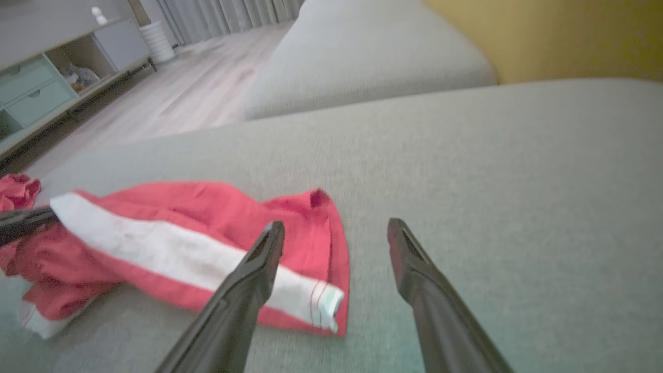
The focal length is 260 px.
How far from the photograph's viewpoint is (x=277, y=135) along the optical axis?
1.133 feet

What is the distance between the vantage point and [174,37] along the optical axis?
322.7cm

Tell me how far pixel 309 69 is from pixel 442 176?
0.474 m

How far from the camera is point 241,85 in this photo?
5.610ft

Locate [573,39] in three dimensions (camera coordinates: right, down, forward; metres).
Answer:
(0.384, -0.270, 0.384)

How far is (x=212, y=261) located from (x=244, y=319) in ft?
0.385

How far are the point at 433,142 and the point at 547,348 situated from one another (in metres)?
0.197

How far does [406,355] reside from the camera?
0.148m

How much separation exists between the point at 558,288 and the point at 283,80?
1.947ft

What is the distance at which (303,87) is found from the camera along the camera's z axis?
54.6 centimetres

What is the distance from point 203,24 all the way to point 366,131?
395.2cm

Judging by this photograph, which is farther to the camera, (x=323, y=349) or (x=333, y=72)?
(x=333, y=72)

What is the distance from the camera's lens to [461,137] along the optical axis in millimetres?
266

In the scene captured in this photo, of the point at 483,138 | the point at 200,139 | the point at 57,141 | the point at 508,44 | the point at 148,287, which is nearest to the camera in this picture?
the point at 148,287

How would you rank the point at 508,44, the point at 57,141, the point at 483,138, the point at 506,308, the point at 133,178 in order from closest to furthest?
1. the point at 506,308
2. the point at 483,138
3. the point at 133,178
4. the point at 508,44
5. the point at 57,141

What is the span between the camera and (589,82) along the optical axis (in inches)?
12.86

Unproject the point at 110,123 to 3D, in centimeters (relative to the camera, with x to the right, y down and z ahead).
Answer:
(-155.0, -59.0, 173.2)

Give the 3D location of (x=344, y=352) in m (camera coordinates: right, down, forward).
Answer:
(0.007, 0.088, 0.155)

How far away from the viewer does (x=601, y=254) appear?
16.1cm

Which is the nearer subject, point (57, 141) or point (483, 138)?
point (483, 138)

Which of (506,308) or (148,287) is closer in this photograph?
(506,308)

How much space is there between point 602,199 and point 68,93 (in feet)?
8.916

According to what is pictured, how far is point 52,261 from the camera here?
0.191 metres
